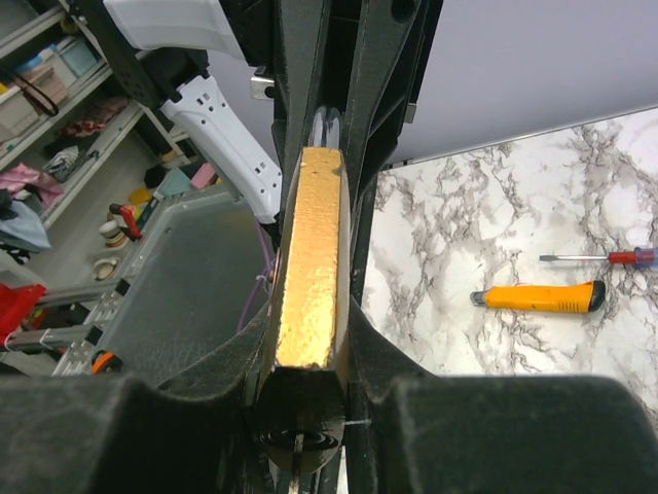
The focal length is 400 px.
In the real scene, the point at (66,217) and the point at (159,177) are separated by 735 millimeters, point to point.
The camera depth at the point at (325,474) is 447 millimeters.
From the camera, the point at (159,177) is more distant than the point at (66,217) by 571 millimeters.
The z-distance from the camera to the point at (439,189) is 681 millimeters.
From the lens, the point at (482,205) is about 618 millimeters away.
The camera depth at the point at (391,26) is 133 millimeters.
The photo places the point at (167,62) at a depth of 439 millimeters.
